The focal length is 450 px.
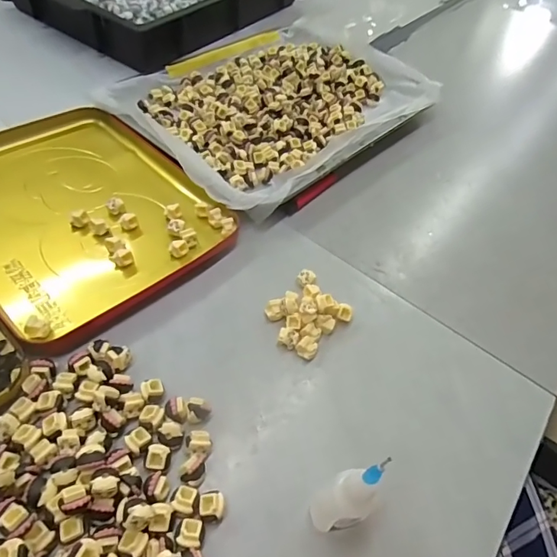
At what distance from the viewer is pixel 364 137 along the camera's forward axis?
1.623ft

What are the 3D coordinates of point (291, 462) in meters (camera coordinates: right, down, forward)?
(0.008, 0.122, 0.298)

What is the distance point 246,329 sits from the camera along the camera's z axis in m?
0.360

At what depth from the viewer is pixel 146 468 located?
0.905ft

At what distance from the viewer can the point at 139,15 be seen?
566 mm

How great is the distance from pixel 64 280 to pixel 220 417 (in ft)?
0.559

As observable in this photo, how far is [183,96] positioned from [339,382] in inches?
15.05

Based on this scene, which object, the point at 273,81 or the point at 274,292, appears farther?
the point at 273,81

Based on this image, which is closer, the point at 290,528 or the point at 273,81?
the point at 290,528

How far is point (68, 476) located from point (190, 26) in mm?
560

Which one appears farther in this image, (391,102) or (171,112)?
(391,102)

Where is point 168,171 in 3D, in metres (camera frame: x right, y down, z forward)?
(-0.110, -0.107, 0.452)

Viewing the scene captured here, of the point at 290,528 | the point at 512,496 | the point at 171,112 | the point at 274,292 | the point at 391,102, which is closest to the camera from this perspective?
the point at 290,528

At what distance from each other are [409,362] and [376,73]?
431 millimetres

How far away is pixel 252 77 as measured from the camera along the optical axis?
0.558 metres

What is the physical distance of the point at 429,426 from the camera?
12.92 inches

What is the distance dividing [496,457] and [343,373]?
11.9cm

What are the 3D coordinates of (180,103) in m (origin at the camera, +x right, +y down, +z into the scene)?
(-0.113, -0.202, 0.522)

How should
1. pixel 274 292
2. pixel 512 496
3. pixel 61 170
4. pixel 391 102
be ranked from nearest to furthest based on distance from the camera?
pixel 512 496, pixel 274 292, pixel 61 170, pixel 391 102

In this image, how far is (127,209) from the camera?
0.416 meters

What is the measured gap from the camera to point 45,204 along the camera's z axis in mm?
413

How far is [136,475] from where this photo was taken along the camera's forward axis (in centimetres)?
26.7
